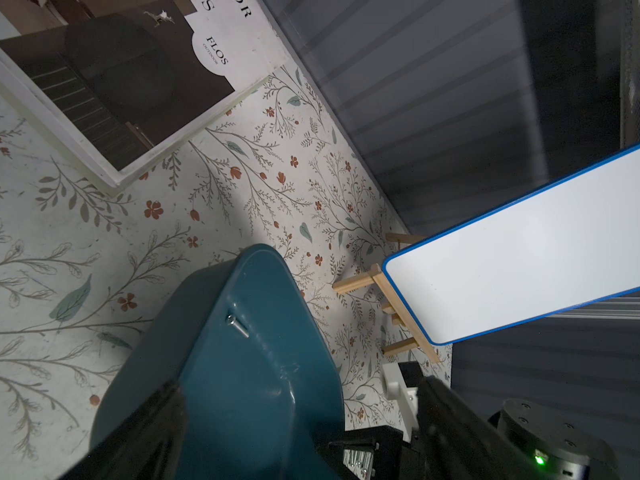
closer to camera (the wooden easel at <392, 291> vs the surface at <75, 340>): The surface at <75, 340>.
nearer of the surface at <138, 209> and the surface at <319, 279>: The surface at <138, 209>.
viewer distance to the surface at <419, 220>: 69 cm.
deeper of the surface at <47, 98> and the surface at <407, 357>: The surface at <407, 357>.
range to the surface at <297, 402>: 29 cm.
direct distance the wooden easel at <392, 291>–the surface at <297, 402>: 18 cm.
